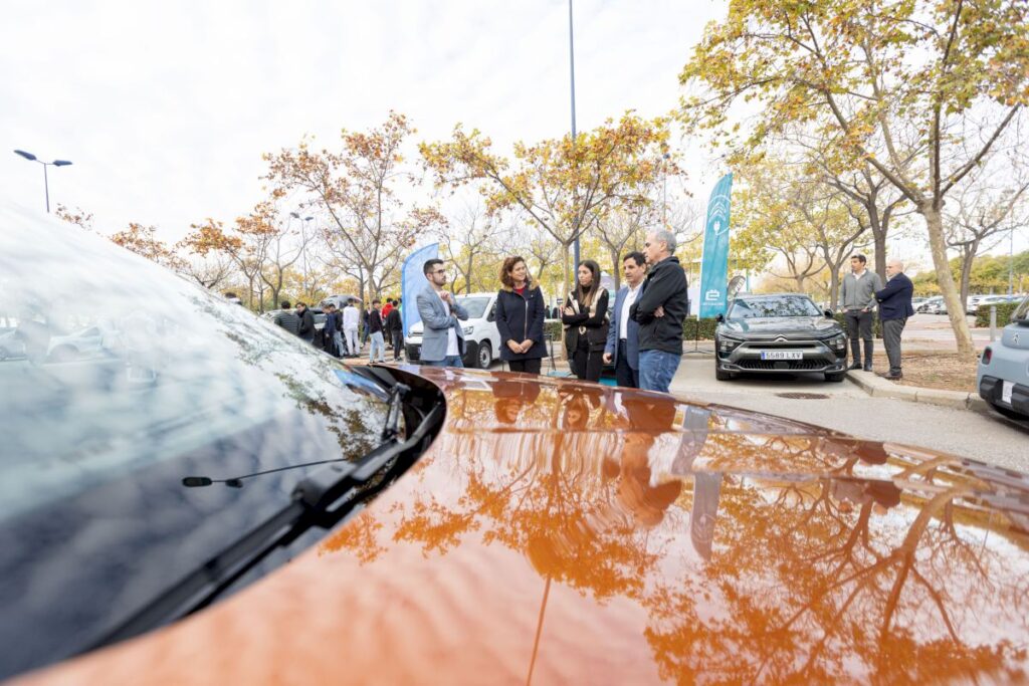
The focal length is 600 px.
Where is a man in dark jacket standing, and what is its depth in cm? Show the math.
Position in the image: (659, 311)
Endpoints: (657, 390), (663, 229)
Size in pixels = √((663 − 657)² + (390 − 229)²) = 161 px
Physical size ≈ 130.4 cm
Depth = focal length × physical size / size in pixels = 600 × 130.4 / 161 = 486.0 cm
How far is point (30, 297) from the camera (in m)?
1.882
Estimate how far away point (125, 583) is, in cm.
152.5
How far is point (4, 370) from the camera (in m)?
1.769
